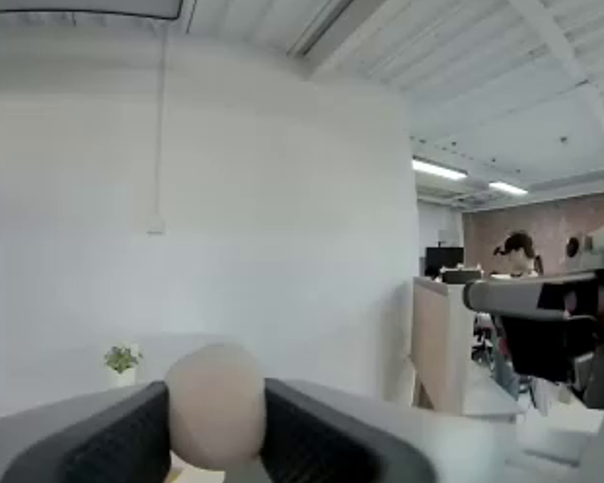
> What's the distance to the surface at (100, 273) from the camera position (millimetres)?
1245 mm
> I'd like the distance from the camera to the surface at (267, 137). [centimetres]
177.9 cm
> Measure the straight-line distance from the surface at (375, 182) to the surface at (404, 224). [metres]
0.416 m
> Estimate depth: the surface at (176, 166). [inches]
58.2 in
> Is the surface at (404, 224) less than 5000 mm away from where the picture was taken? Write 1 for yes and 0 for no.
1
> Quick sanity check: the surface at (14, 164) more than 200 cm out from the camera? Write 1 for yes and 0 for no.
0
